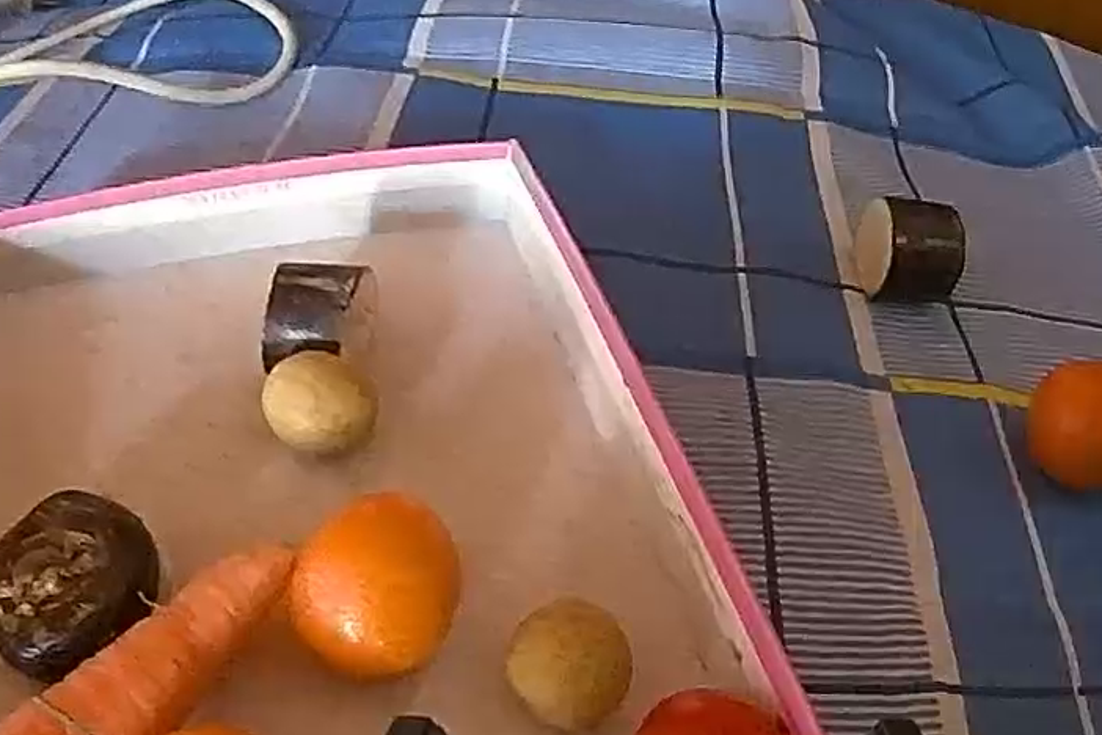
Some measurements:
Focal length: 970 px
Q1. Tell me the width of the small yellowish fruit located at 565,663 in the real world. Tell me briefly.
A1. Roughly 2.6 cm.

Q2. From where this photo was taken, how far away is the small yellowish fruit located at 565,663? Tell me briefly.
A2. 18.9 cm, roughly.

